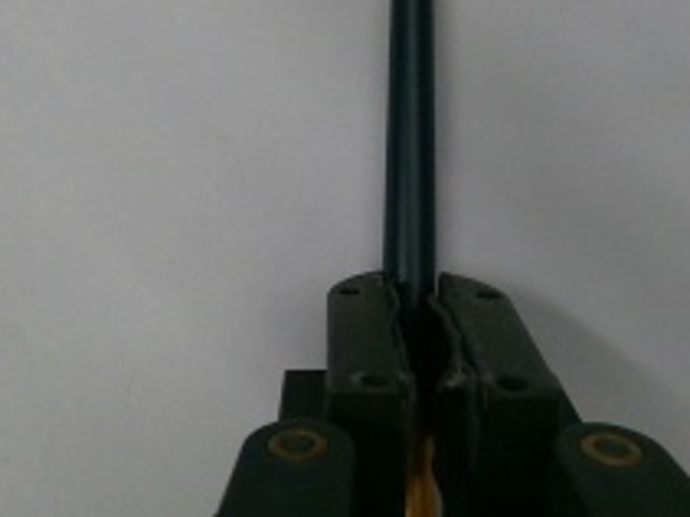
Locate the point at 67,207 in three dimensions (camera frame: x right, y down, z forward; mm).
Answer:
(-44, -8, 112)

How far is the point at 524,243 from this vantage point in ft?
0.353

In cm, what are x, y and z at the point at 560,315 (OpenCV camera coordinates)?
(3.2, 0.9, 10.6)

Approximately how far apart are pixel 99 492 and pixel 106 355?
2.1 centimetres

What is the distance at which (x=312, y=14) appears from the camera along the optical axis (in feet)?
0.371

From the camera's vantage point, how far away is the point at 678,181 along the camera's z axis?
0.352 feet

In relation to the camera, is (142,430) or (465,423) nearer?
(465,423)

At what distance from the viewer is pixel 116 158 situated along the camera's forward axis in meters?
0.113

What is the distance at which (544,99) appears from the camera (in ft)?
0.360

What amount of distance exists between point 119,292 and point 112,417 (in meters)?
0.019

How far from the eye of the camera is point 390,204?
0.338ft

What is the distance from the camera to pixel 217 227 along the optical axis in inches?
4.35

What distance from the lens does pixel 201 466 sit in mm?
107

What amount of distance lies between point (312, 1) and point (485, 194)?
0.041m

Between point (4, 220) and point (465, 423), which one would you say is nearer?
point (465, 423)

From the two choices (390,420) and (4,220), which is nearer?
(390,420)

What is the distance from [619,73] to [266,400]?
73 mm

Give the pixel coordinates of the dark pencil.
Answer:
(410, 83)
